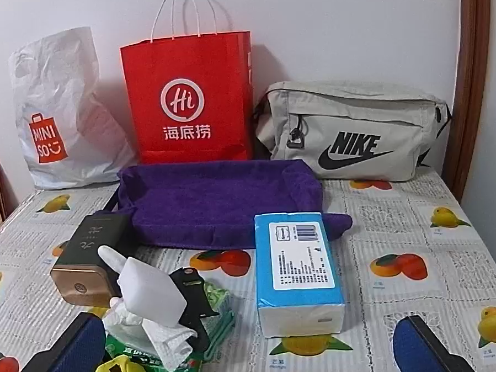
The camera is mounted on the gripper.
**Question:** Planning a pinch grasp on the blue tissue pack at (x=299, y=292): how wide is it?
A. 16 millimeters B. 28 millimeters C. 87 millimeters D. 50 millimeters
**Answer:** C

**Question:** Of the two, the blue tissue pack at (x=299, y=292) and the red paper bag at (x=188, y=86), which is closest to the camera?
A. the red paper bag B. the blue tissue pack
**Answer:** B

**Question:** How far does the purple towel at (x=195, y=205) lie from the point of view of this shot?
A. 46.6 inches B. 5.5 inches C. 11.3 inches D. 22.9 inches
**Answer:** D

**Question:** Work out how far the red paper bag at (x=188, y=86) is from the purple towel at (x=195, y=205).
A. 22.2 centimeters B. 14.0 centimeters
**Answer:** A

